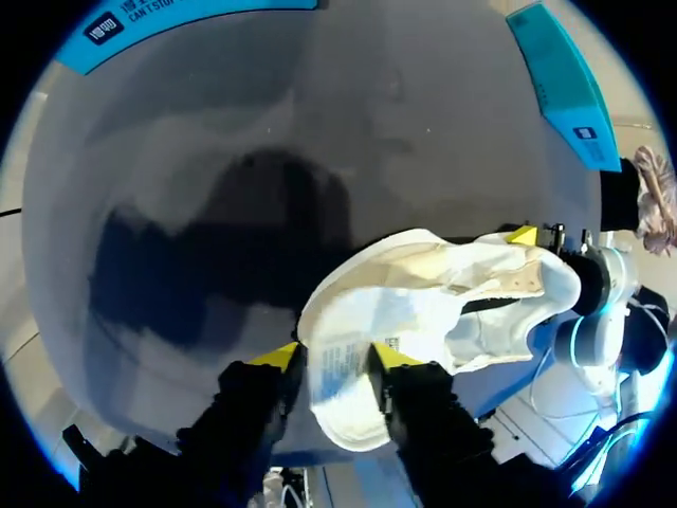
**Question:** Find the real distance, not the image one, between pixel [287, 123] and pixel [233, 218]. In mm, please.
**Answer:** around 90 millimeters

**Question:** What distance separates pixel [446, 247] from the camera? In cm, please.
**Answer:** around 16.4 centimeters

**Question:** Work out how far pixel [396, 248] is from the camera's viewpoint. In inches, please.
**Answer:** around 7.0 inches

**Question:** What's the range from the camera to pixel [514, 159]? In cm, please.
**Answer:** around 20.9 centimeters

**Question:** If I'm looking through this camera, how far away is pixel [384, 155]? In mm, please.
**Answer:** around 178 millimeters

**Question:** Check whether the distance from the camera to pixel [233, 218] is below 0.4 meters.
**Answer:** yep

